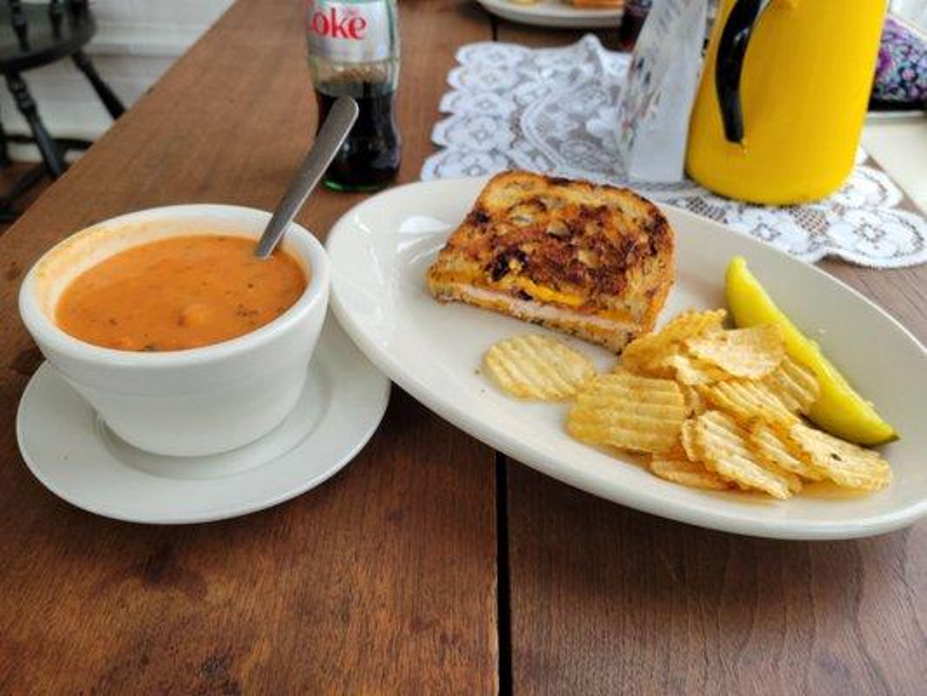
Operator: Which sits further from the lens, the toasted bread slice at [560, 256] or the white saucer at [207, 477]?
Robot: The toasted bread slice
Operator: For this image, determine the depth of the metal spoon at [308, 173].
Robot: 49.3 centimetres
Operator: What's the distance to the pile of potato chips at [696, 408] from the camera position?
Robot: 45.6 centimetres
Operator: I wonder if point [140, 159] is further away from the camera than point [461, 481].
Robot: Yes
